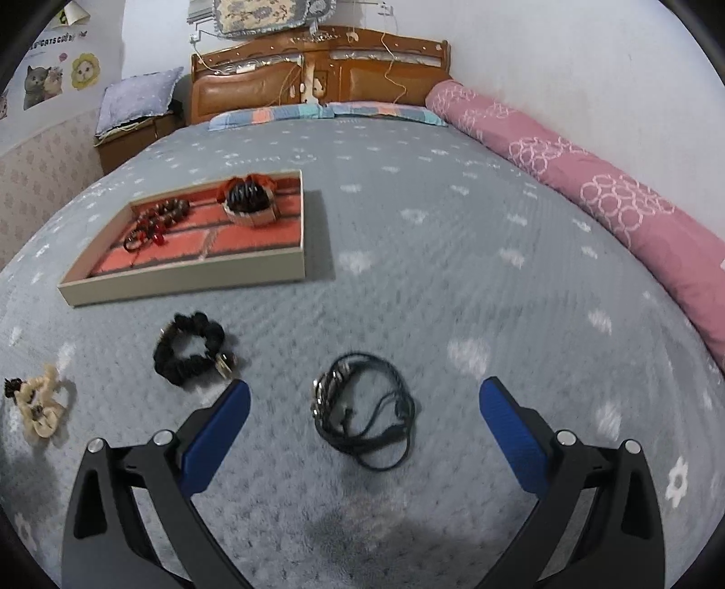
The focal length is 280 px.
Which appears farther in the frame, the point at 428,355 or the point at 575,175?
the point at 575,175

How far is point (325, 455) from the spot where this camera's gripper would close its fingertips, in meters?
0.064

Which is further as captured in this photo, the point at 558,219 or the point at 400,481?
the point at 558,219

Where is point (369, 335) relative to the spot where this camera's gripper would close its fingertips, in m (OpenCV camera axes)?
(0.004, -0.007, 0.087)

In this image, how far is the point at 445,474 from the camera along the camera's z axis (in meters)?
0.135

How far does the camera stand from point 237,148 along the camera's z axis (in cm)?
70.7

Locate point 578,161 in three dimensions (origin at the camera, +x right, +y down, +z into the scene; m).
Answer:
(0.605, -0.382, 0.539)

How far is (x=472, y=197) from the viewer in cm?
44.5

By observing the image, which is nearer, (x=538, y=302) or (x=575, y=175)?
(x=538, y=302)

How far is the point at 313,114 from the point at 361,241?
123.9 centimetres

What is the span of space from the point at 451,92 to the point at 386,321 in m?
1.614

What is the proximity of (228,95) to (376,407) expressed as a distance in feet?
6.491

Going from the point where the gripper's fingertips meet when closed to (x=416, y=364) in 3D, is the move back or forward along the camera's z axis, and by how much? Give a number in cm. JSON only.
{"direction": "forward", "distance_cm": 6.8}

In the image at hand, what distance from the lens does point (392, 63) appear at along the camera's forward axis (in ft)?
4.426

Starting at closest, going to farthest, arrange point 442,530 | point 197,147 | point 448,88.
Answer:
point 442,530 → point 197,147 → point 448,88

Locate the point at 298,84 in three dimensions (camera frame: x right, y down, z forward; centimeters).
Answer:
(-40.6, -134.1, 134.7)

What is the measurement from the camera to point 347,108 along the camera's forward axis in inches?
48.26

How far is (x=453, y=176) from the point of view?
530 millimetres

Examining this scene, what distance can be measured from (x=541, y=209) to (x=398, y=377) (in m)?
0.481

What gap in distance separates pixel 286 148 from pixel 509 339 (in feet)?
2.368

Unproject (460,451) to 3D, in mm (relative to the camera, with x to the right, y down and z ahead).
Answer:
(59, 94, 146)

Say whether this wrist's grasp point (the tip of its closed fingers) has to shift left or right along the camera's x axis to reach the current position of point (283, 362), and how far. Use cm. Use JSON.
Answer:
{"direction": "left", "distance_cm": 5.9}

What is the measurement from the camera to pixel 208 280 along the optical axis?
0.234 m

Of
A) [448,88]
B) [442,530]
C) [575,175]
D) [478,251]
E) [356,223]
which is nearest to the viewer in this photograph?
[442,530]

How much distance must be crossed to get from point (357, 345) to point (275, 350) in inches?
2.46

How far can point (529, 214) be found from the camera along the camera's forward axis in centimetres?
41.7

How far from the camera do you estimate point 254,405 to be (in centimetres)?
16.7
